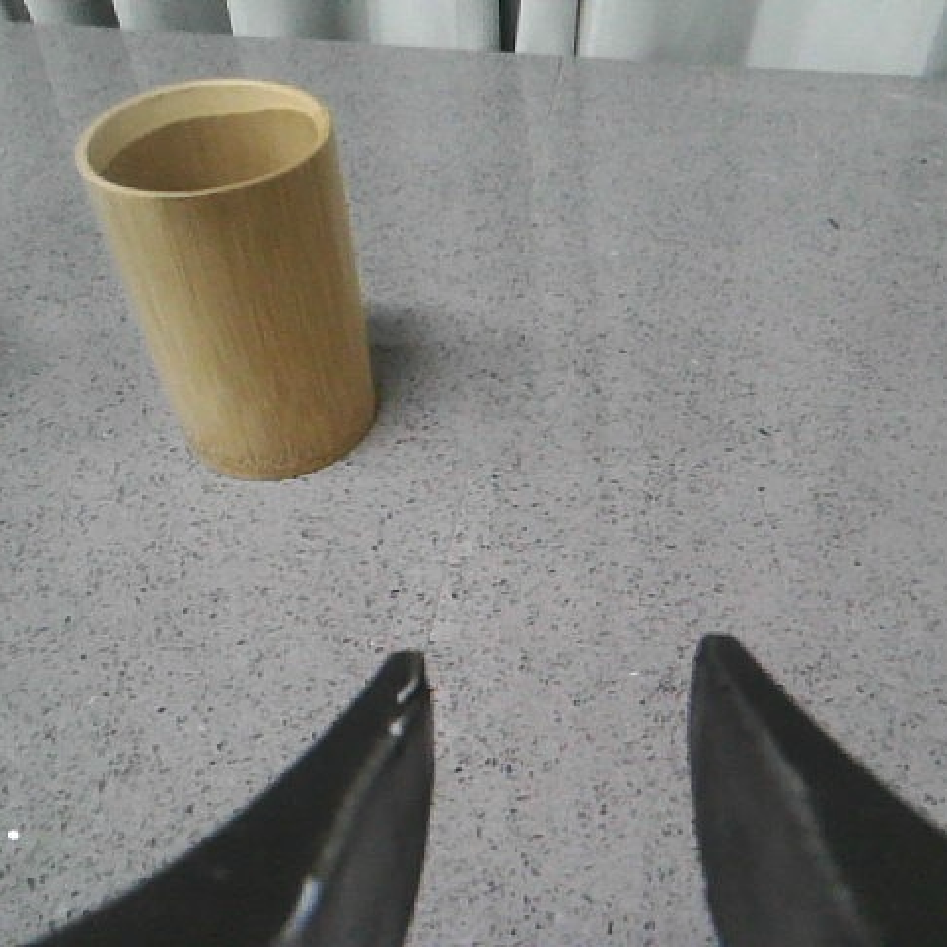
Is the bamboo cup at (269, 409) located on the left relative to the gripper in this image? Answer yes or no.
yes
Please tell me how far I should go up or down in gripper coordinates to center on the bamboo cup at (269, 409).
down: 4.0 cm
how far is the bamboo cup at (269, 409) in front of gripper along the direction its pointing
24.1 cm
